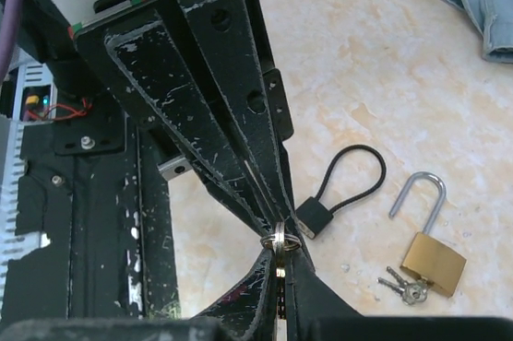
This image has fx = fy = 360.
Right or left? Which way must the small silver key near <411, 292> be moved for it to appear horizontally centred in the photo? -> Left.
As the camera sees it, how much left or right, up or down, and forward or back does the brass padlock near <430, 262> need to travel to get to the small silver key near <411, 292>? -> Left: 0.021 m, down: 0.028 m, back: 0.008 m.
